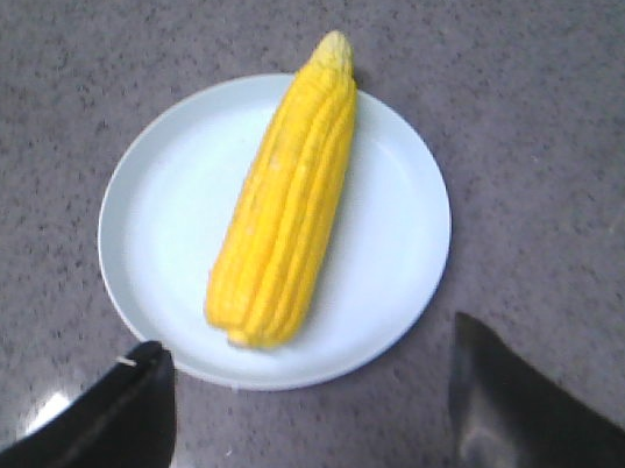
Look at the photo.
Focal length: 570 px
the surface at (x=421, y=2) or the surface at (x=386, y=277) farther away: the surface at (x=421, y=2)
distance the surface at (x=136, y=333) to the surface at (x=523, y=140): 24.1cm
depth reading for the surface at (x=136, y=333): 28.2cm
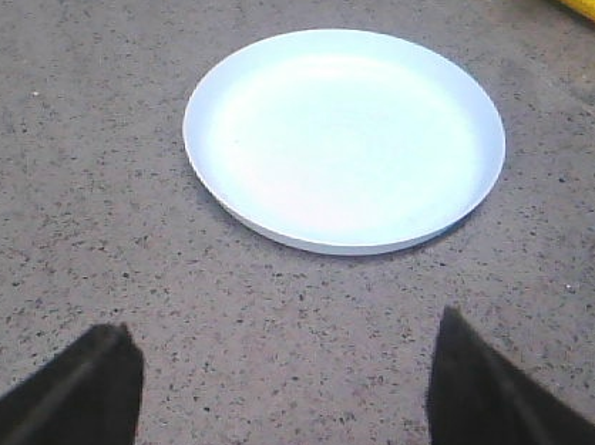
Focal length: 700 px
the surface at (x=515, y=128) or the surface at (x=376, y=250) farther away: the surface at (x=515, y=128)
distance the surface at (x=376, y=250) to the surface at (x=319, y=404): 8.3cm
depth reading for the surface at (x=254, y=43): 44.6cm
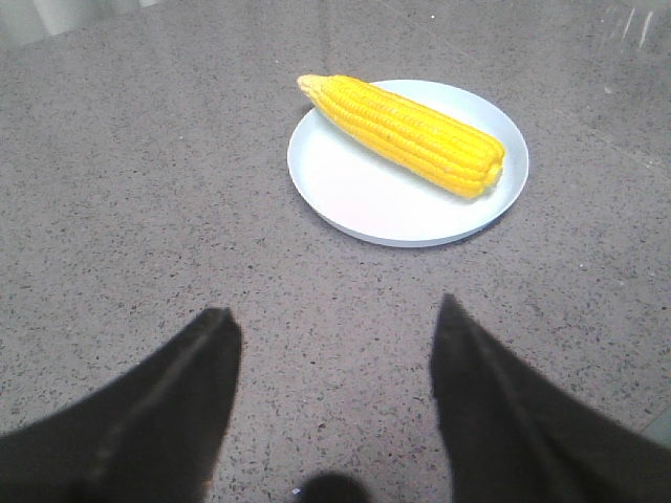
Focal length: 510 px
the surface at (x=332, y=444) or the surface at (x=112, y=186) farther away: the surface at (x=112, y=186)
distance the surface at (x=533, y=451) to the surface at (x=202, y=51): 53.8cm
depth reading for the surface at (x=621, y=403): 28.0cm
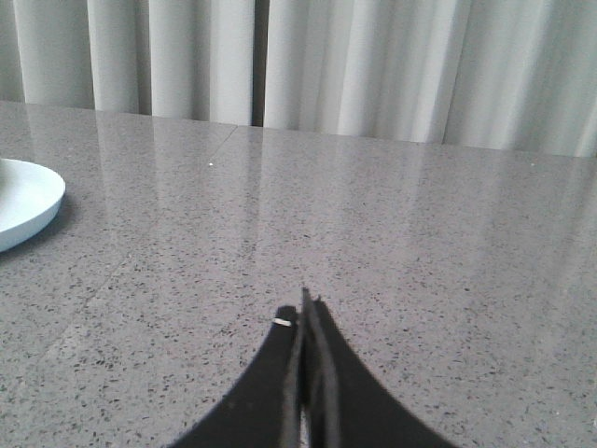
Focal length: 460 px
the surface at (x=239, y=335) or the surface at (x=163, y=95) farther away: the surface at (x=163, y=95)
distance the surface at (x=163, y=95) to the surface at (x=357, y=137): 30.5cm
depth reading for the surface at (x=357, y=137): 68.7cm
